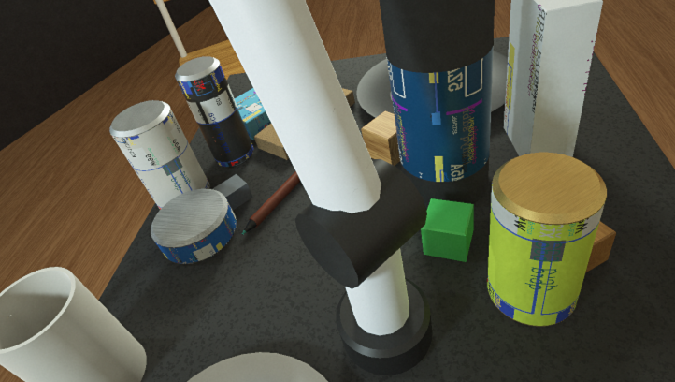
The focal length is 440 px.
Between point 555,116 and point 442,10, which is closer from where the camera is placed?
point 442,10

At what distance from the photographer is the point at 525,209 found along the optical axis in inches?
10.58

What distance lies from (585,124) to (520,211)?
0.29 meters

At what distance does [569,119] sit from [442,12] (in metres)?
0.19

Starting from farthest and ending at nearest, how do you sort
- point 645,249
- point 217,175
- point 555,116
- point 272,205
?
1. point 217,175
2. point 272,205
3. point 555,116
4. point 645,249

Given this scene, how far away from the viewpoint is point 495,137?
1.682ft

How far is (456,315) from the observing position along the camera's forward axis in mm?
360

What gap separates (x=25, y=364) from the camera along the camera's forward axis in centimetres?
29.5

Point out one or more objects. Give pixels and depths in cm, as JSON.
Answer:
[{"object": "box", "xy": [548, 61], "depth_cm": 37.6}, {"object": "block", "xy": [235, 191], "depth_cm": 49.9}, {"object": "mug", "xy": [67, 347], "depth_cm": 30.6}, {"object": "can", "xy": [158, 151], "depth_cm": 46.1}]

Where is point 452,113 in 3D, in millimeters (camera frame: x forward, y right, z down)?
(366, 96, -64)

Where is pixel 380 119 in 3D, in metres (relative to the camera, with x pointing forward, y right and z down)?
(0.512, 0.049, -0.083)

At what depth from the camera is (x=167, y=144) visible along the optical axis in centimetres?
46.5

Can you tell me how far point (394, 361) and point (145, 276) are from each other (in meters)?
0.28

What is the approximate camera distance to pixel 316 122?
0.22 metres

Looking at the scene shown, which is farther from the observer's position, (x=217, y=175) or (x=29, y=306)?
(x=217, y=175)

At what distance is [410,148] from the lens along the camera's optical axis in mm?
410

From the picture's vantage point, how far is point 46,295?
0.35 m

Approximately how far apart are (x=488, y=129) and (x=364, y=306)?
0.678 ft
